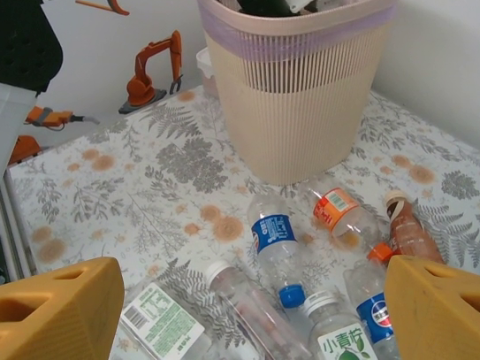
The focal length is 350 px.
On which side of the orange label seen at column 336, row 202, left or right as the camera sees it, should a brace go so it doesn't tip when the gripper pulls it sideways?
Left

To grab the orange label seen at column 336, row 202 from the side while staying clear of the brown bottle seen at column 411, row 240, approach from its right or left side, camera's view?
Left

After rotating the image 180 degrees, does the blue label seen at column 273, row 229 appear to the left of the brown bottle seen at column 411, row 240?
No

